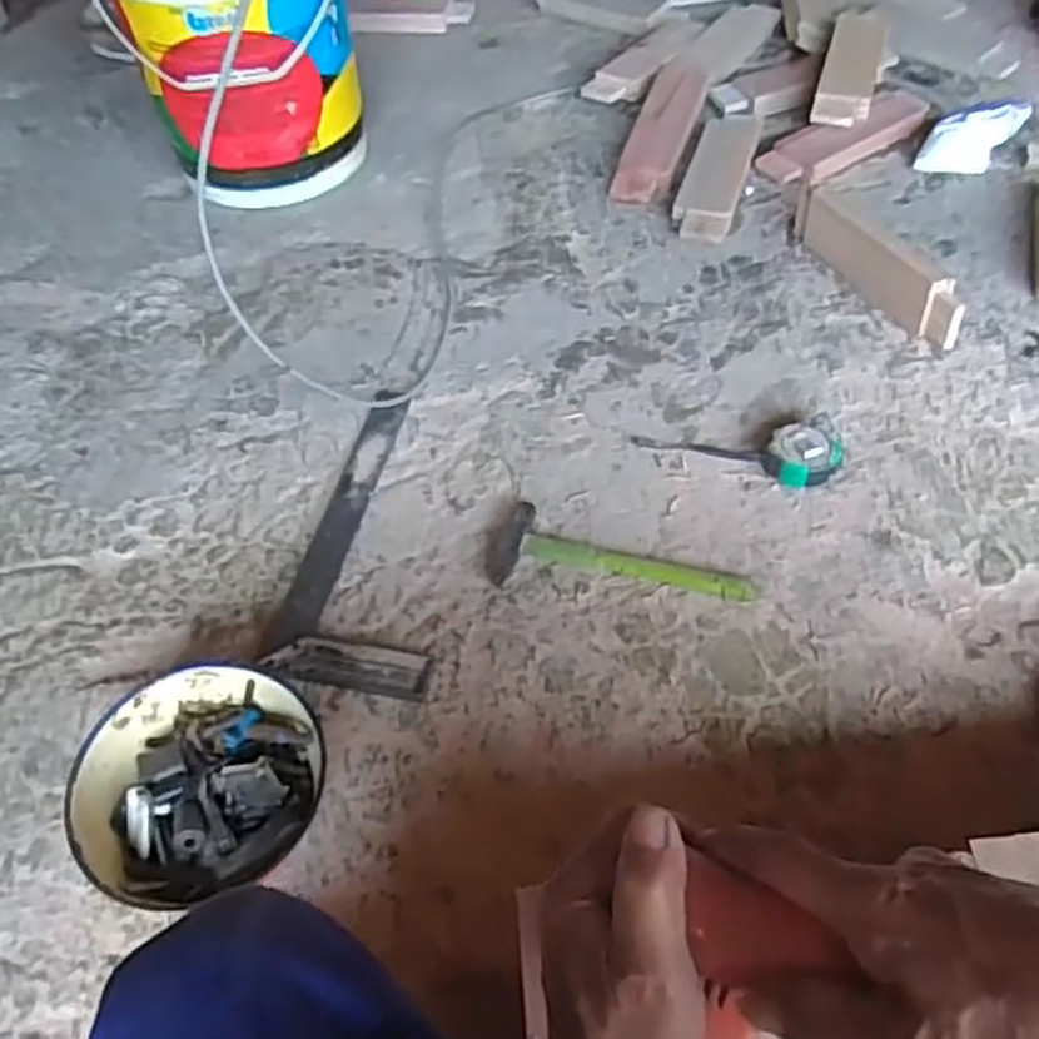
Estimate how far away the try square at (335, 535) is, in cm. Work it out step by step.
Endpoints: (402, 402), (350, 690)
Actual size ≈ 28.4 cm
Size in the image = sqrt((402 - 350)^2 + (690 - 402)^2) = 293 px
Focal length ≈ 950 px
Depth = focal length * actual size / size in the image = 950 * 28.4 / 293 = 92.1 cm
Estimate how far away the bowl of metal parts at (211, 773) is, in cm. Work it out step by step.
Endpoints: (67, 782), (324, 782)
Actual size ≈ 19.7 cm
Size in the image = 324 - 67 = 257 px
Depth = focal length * actual size / size in the image = 950 * 19.7 / 257 = 72.8 cm
